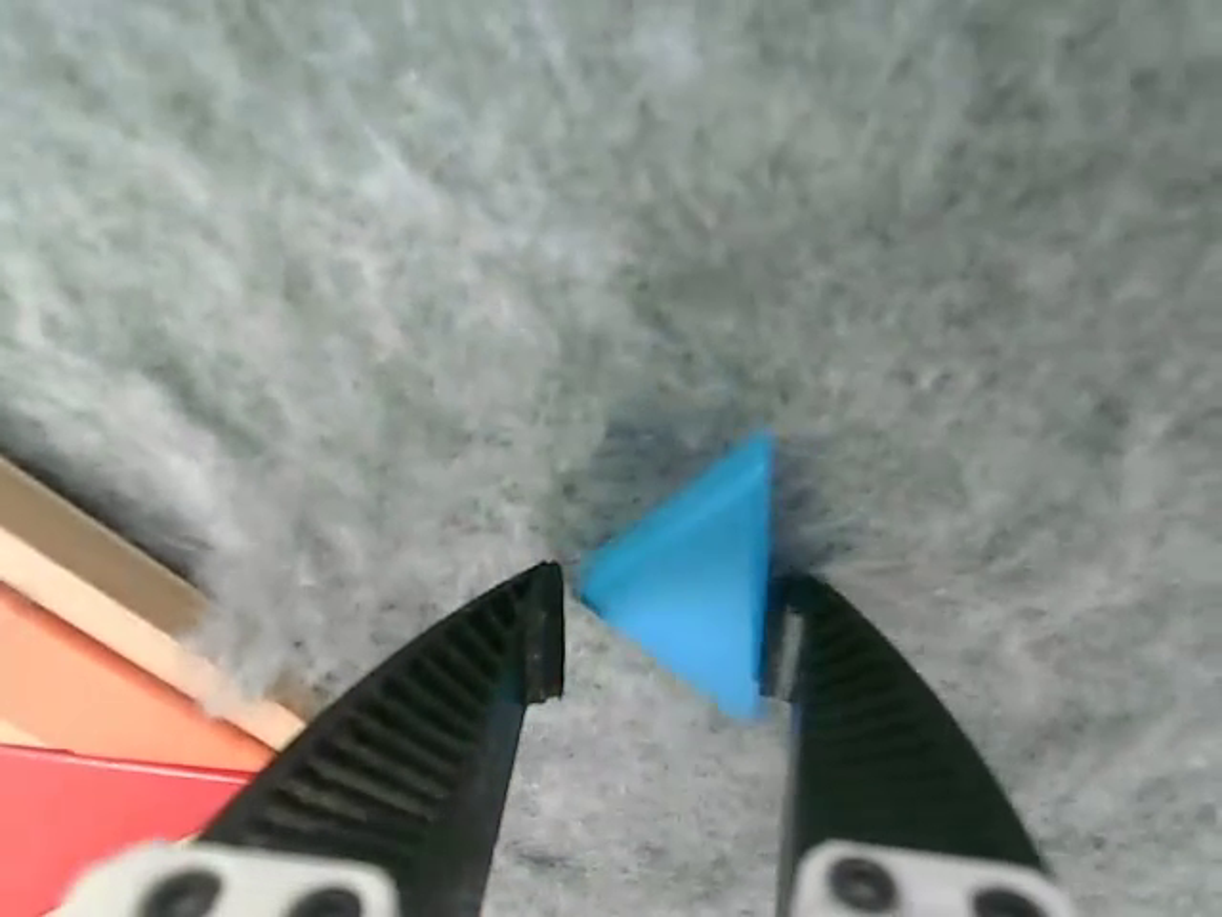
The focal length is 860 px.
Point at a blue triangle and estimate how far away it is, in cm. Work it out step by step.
Position in the image: (680, 581)
Edges: (586, 564), (767, 576)
Span in pixels = sqrt((767 - 586)**2 + (576 - 564)**2) = 181 px
Real span ~ 2.4 cm
Depth = focal length * real span / span in pixels = 860 * 2.4 / 181 = 11.4 cm
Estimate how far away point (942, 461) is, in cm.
10.2
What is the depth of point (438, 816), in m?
0.083
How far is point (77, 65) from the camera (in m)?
0.083
